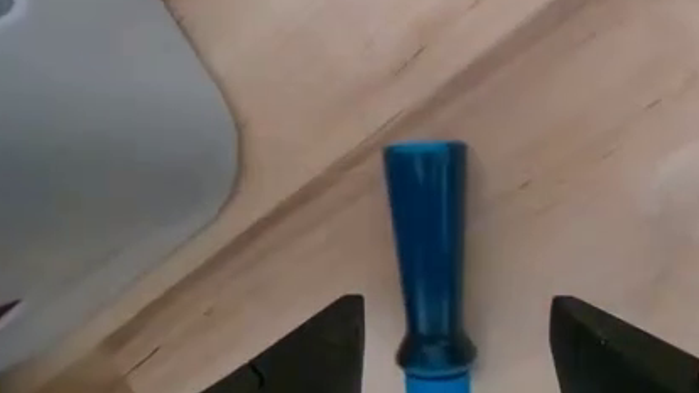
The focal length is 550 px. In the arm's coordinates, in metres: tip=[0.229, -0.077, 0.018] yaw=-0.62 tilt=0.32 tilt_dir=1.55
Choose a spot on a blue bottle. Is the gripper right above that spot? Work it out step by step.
Blue bottle: pixel (424, 296)
Spot straight below the gripper: (475, 288)
Error right in the image ≈ -0.011 m
Error up in the image ≈ 0.001 m
Image right, in the arm's axes = (cos(yaw), sin(yaw)) = (cos(-0.62), sin(-0.62)) = (0.814, -0.581)
Image up, in the arm's axes = (-sin(yaw), cos(yaw)) = (0.581, 0.814)
Move = error right · image right + error up · image up = -0.011 · (0.814, -0.581) + 0.001 · (0.581, 0.814) = (-0.008, 0.007) m
Goal = tip + move = (0.229, -0.077) + (-0.008, 0.007) = (0.221, -0.070) m
Length of the move = √((-0.008)² + 0.007²) = 0.011 m
Lined up (within 0.02 m)? 0.011 < 0.02, so yes
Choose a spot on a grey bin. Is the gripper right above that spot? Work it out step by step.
Grey bin: pixel (88, 142)
Spot straight below the gripper: (475, 288)
Error right in the image ≈ -0.069 m
Error up in the image ≈ 0.036 m
Image right, in the arm's axes = (cos(yaw), sin(yaw)) = (cos(-0.62), sin(-0.62)) = (0.814, -0.581)
Image up, in the arm's axes = (-sin(yaw), cos(yaw)) = (0.581, 0.814)
Move = error right · image right + error up · image up = -0.069 · (0.814, -0.581) + 0.036 · (0.581, 0.814) = (-0.035, 0.069) m
Goal = tip + move = (0.229, -0.077) + (-0.035, 0.069) = (0.194, -0.008) m
Length of the move = √((-0.035)² + 0.069²) = 0.077 m
Lined up (within 0.02 m)? 0.077 ≥ 0.02, so no
